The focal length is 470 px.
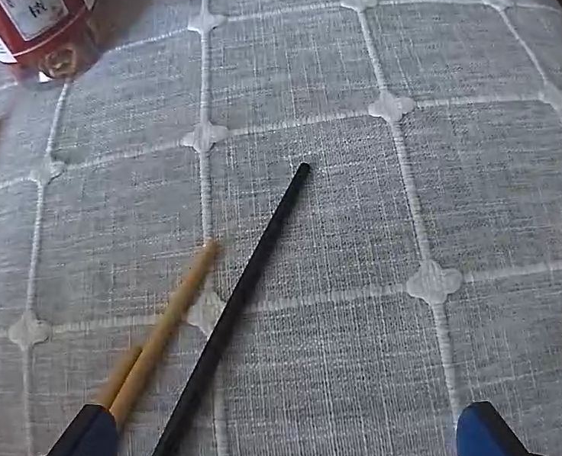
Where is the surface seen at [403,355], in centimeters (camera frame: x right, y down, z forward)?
(3.7, 3.8, 13.4)

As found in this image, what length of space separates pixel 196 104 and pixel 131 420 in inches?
4.86

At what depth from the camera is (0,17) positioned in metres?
0.161

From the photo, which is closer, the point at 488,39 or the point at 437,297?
the point at 437,297

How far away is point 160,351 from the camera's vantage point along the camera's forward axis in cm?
14.3

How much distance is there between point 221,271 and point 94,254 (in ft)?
0.164

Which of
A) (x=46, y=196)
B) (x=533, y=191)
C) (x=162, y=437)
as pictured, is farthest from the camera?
(x=46, y=196)

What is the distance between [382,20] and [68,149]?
5.85 inches

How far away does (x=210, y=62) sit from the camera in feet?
0.645

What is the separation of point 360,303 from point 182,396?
62mm

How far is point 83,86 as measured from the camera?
20.4 cm

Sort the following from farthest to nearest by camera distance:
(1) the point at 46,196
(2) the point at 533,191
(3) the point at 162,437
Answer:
(1) the point at 46,196
(2) the point at 533,191
(3) the point at 162,437

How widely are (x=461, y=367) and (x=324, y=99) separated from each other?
110 mm

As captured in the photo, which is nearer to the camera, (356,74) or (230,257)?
(230,257)

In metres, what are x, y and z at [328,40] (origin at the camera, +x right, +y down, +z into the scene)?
(0.020, -0.083, 0.194)

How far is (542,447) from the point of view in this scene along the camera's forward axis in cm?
11.4

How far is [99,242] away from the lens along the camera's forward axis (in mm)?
165

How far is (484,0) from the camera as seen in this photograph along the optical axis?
0.198m

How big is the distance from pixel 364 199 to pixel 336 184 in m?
0.011

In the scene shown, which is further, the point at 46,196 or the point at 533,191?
the point at 46,196

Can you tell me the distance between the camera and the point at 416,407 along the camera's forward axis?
4.97 inches

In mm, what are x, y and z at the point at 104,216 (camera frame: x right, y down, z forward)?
(-66, -5, 169)

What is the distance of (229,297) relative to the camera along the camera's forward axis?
0.149 m
